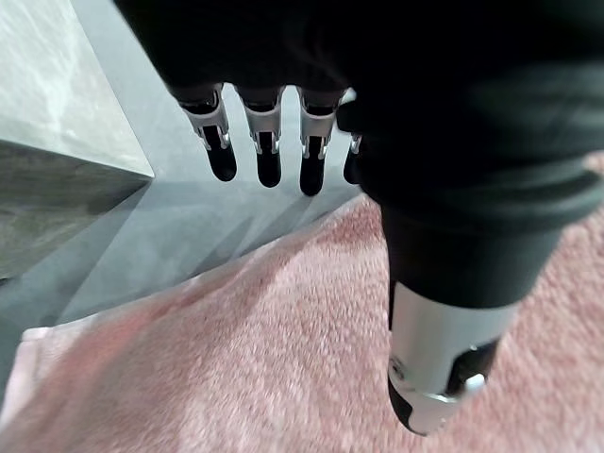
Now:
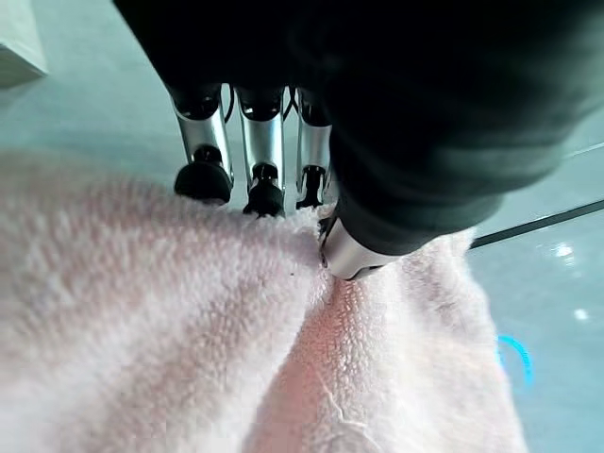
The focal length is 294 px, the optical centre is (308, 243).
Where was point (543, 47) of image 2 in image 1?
on the gripper
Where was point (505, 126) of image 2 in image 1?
on the gripper
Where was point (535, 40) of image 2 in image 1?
on the gripper
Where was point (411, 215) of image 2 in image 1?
on the gripper
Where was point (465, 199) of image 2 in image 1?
on the gripper
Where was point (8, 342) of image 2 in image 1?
out of view
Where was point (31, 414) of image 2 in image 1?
out of view
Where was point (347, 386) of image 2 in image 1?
out of view
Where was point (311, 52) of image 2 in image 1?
on the gripper
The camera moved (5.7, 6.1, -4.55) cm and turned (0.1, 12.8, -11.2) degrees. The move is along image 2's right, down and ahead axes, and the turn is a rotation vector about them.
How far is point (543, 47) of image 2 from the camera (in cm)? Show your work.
Same point in image 1: it moves with the camera, so can't triangulate
Depth by eye ≈ 3.6 cm
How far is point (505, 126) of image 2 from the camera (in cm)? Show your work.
Same point in image 1: it moves with the camera, so can't triangulate
Depth by eye ≈ 4.4 cm
